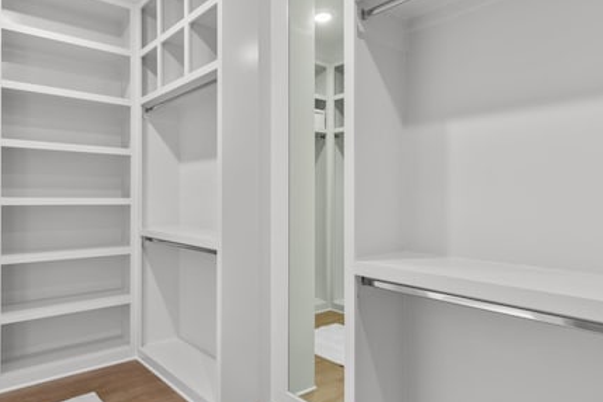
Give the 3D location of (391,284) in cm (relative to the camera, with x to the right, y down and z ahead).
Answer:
(29, 28, 139)

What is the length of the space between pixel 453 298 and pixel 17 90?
2.69 m

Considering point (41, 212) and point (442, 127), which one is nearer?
point (442, 127)

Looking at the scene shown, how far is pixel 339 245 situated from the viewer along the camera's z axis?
2012 mm

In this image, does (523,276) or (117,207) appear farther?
(117,207)

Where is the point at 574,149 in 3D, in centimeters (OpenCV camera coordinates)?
(80, -15, 131)

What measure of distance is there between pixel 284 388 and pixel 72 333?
5.39 feet

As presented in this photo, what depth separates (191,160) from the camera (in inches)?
113

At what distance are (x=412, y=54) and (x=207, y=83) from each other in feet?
3.85

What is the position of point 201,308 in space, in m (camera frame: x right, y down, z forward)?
(-0.70, 0.74, 2.82)

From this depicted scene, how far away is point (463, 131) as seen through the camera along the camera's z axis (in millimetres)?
1555

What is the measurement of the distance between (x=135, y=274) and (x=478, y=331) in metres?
2.26

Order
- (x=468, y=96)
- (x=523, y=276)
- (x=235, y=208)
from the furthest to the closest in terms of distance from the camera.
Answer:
(x=235, y=208) > (x=468, y=96) > (x=523, y=276)

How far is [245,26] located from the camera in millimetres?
2151

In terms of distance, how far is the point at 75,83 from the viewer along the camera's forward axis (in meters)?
2.83

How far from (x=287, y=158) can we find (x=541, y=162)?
3.88ft

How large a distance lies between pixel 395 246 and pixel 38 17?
2.79 m

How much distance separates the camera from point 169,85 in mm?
2479

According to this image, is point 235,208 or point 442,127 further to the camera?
point 235,208

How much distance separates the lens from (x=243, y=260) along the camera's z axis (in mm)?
2182

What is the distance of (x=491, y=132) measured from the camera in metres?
1.49

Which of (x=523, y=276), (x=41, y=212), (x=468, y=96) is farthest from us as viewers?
(x=41, y=212)

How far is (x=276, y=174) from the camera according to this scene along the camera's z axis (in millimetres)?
2265
